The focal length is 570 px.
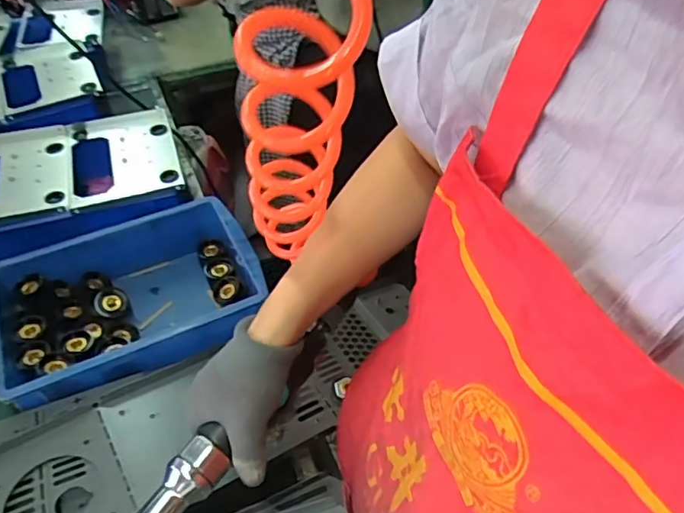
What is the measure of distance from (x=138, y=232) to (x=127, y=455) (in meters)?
0.31

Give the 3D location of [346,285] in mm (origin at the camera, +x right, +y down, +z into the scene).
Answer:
(4, 24, 464)

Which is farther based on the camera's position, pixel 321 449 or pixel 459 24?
pixel 321 449

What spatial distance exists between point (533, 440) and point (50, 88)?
39.17 inches

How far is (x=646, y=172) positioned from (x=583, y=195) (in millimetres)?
29

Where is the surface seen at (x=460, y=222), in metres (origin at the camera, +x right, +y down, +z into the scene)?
(0.061, -0.017, 0.289)

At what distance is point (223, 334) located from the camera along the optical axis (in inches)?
24.82

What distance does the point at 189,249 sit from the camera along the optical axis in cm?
79.1

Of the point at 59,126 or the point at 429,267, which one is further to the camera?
the point at 59,126

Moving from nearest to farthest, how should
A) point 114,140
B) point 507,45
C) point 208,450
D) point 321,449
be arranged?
point 507,45, point 208,450, point 321,449, point 114,140

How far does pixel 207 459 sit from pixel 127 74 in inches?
39.78

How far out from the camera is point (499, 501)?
0.25 m

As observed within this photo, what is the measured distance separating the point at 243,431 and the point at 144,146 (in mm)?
580

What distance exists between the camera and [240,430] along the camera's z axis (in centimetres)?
42.3

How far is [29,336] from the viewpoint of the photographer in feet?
2.17

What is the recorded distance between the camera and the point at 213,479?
0.42 m

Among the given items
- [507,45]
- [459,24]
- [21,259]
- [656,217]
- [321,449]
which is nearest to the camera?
[656,217]

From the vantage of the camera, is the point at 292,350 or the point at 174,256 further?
the point at 174,256

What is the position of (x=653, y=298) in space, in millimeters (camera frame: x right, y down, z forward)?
(115, 15, 205)

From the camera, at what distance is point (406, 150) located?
457 millimetres

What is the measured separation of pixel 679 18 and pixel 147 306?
66.7cm

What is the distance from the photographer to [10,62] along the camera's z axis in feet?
3.51

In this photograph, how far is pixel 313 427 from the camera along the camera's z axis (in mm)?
573
